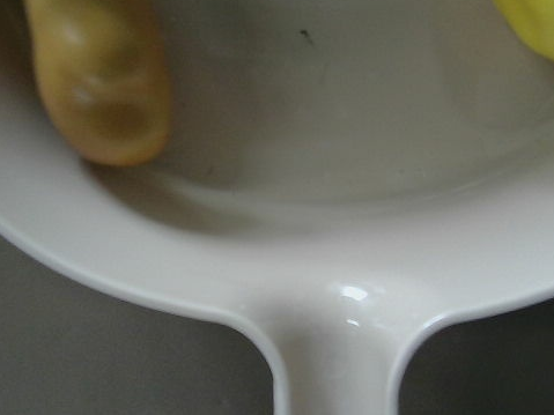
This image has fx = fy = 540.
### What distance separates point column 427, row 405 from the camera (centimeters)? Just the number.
19.5

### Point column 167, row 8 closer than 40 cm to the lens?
Yep.

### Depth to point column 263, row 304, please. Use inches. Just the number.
5.9

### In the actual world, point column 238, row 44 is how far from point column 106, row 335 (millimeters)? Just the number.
119

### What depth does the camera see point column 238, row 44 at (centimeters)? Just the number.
17.9

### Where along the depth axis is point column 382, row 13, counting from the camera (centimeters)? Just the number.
17.1

